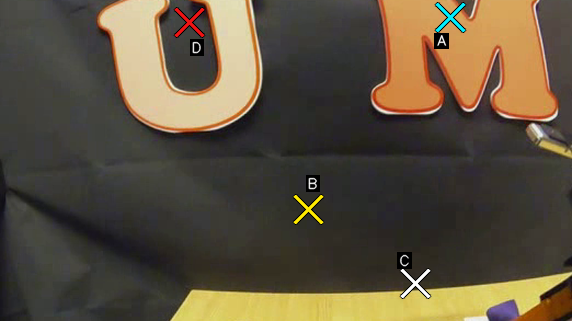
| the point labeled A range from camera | 52 cm |
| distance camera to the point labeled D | 58 cm |
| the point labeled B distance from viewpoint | 65 cm |
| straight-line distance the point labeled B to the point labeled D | 45 cm |
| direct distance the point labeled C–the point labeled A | 59 cm |
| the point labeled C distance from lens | 68 cm |
